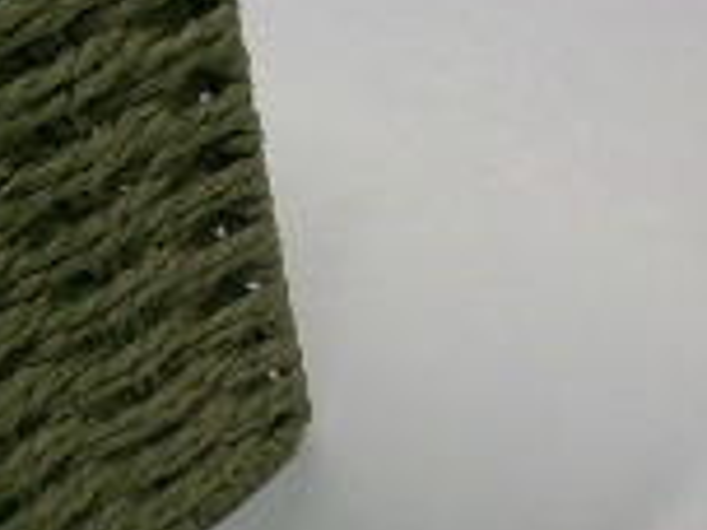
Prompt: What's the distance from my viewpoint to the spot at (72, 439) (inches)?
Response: about 6 inches

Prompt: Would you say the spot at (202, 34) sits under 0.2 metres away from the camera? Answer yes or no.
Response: yes

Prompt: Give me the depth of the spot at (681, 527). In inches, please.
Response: about 7 inches

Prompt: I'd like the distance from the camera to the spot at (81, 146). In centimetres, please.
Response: about 13 centimetres

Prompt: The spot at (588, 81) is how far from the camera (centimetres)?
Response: about 30 centimetres

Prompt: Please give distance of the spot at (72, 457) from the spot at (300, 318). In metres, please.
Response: about 0.09 metres

